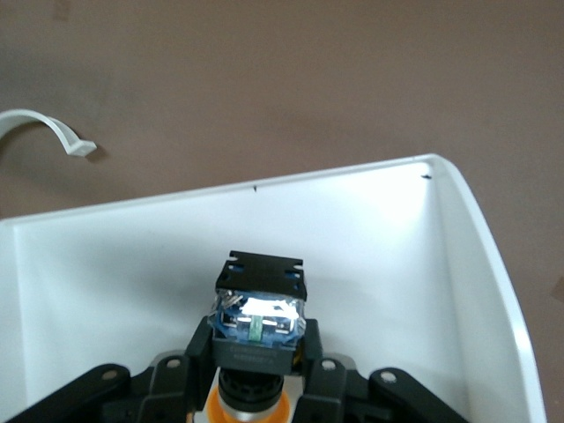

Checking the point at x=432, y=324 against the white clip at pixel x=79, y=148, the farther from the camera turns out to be the white clip at pixel x=79, y=148.
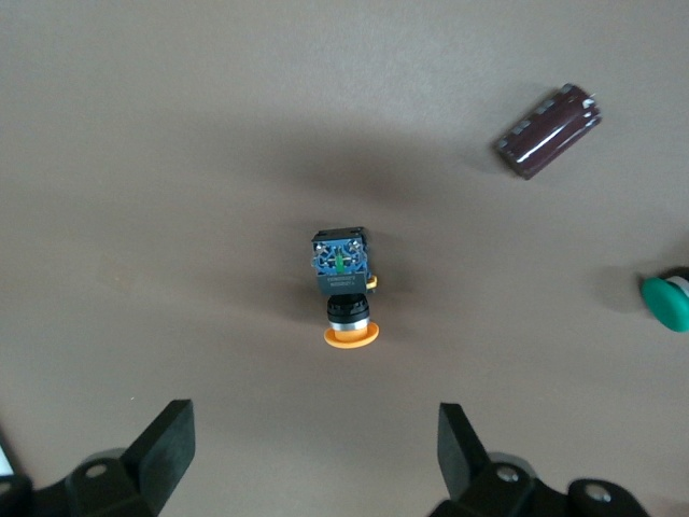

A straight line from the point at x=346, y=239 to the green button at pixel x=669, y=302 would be 21 cm long.
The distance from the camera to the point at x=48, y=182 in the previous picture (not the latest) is 44 cm.
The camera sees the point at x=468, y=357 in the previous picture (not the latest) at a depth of 16 cm.
